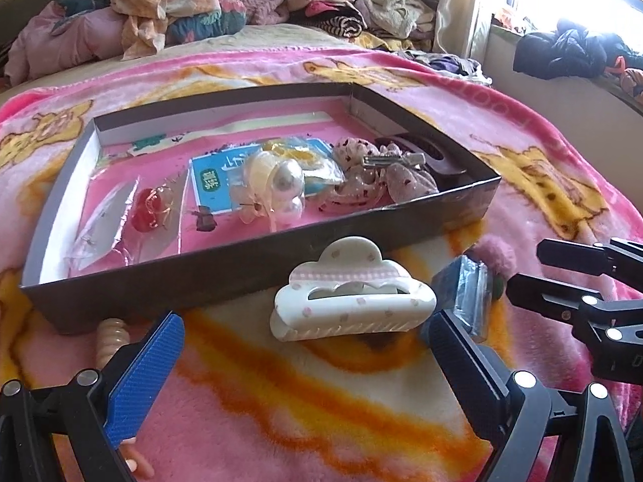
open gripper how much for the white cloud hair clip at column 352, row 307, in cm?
A gripper closing on the white cloud hair clip at column 352, row 307 needs an opening of about 4.4 cm.
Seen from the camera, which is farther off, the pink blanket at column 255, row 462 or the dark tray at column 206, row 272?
Of the pink blanket at column 255, row 462 and the dark tray at column 206, row 272, the one farther from the camera is the dark tray.
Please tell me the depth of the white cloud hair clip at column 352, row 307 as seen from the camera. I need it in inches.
The range from the camera to the white cloud hair clip at column 352, row 307 is 4.9 in.
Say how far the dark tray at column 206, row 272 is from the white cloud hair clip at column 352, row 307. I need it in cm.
A string stretched from the dark tray at column 206, row 272 to the white cloud hair clip at column 352, row 307 would measure 6.5 cm.
